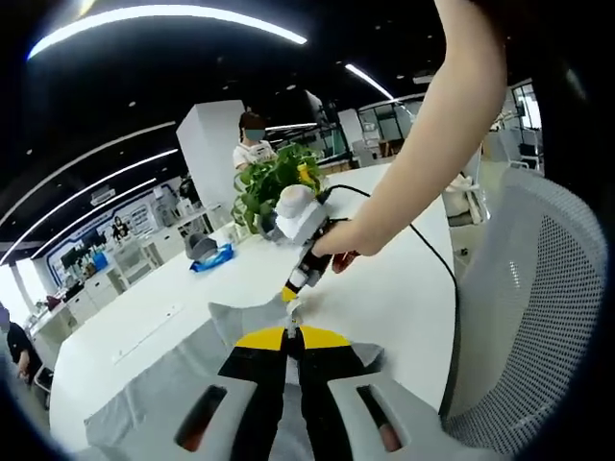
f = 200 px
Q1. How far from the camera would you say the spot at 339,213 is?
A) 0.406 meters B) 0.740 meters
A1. B

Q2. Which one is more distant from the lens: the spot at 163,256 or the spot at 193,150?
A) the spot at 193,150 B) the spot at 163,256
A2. A

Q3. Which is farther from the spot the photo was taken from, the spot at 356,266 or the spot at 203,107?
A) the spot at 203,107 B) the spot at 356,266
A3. A

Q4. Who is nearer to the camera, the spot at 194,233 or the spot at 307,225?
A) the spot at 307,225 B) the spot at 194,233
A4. A

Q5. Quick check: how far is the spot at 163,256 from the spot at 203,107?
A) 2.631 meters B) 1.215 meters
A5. A

